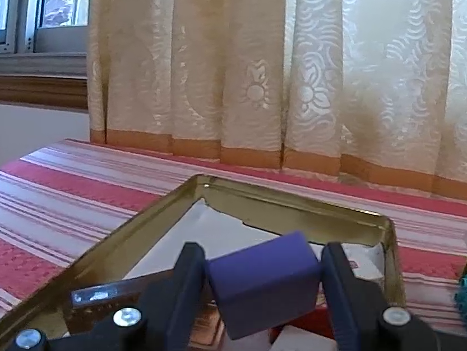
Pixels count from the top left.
### is the purple block seen at (x=263, y=286) more than 0.017 m across
(yes/no)
Yes

### The gold tray seen at (x=263, y=208) is staying where it is; to get the purple block seen at (x=263, y=286) there, must it go farther from the camera or closer to it?
farther

